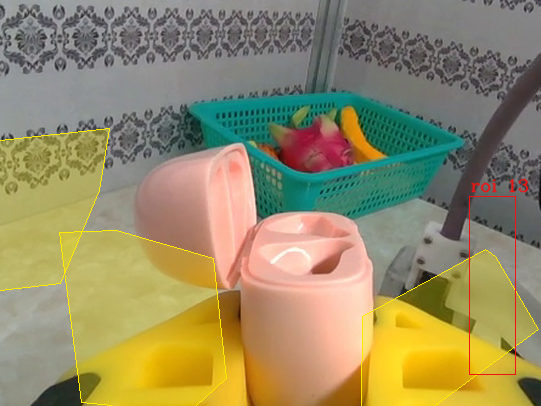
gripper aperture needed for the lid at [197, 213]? About 2.3 centimetres.
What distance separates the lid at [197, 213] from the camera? About 8.4 centimetres.
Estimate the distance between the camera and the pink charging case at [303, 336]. About 6.6 centimetres.
